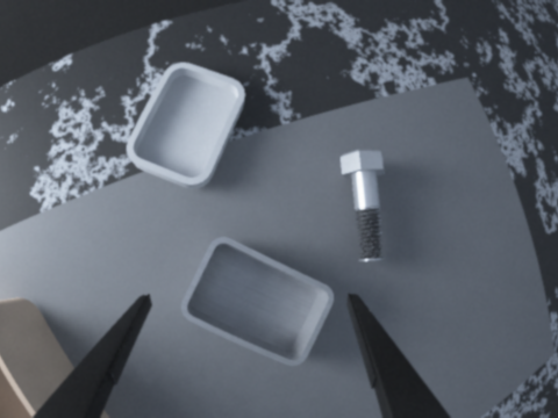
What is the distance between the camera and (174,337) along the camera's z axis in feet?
0.77

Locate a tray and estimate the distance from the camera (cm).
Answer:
(257,302), 24.5 cm

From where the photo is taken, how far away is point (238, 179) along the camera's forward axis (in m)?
0.26

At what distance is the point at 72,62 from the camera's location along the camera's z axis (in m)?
0.25

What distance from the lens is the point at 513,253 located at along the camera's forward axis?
0.29 m

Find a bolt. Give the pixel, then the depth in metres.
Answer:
[365,197], 0.247 metres

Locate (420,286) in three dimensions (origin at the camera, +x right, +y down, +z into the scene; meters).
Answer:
(0.119, 0.065, 0.269)

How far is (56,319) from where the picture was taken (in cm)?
22.1

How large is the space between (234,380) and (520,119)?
0.40 meters

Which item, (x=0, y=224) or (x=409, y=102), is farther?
(x=409, y=102)

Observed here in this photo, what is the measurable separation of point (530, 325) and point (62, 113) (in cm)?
49.7

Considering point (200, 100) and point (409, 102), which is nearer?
point (200, 100)

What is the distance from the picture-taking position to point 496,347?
0.897 ft

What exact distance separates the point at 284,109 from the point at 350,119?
0.06m

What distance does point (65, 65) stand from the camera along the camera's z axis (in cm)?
25.1

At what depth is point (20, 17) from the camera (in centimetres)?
39.2

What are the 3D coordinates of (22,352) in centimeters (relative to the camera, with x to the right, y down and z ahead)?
(-16.7, 9.4, 16.8)

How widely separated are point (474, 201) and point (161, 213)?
0.908 feet
